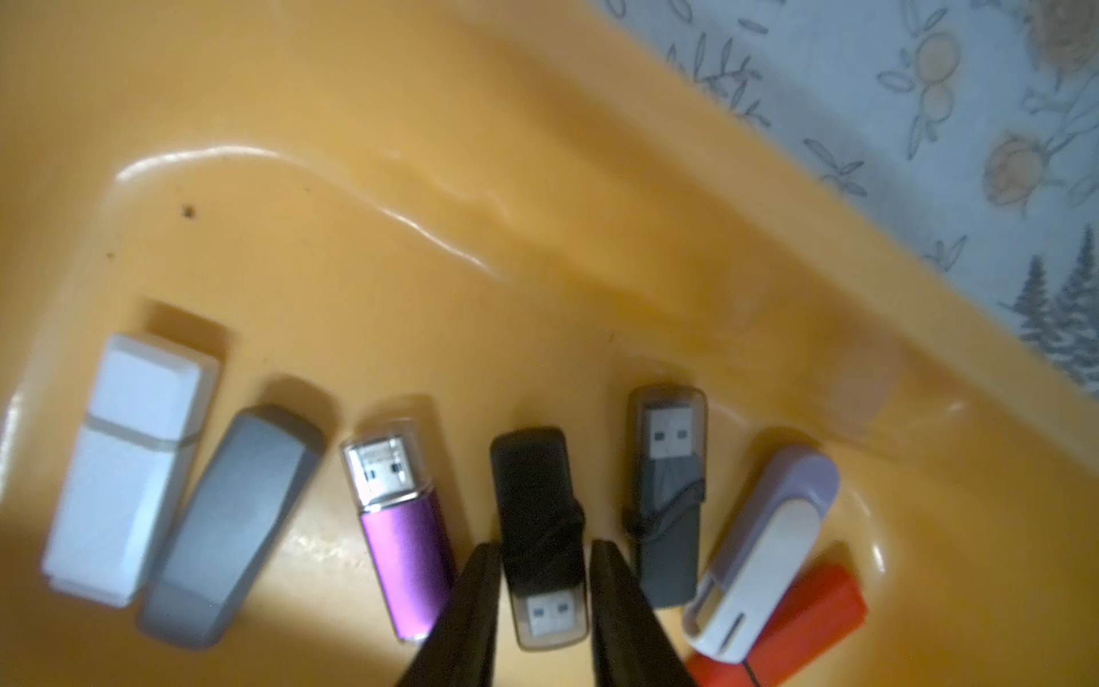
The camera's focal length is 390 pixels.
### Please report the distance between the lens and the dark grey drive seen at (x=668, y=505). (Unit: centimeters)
I'd estimate 9.6 centimeters.

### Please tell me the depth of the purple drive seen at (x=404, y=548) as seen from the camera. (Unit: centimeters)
That's 9.0 centimeters.

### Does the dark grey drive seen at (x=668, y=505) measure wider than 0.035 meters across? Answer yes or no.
No

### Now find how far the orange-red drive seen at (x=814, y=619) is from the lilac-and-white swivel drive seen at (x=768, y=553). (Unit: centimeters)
Roughly 3.1 centimeters in a straight line.

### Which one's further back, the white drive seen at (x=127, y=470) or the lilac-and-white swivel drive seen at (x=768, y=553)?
Probably the lilac-and-white swivel drive.

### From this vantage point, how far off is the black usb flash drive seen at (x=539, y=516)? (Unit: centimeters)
The camera is 9.2 centimeters from the black usb flash drive seen at (x=539, y=516).

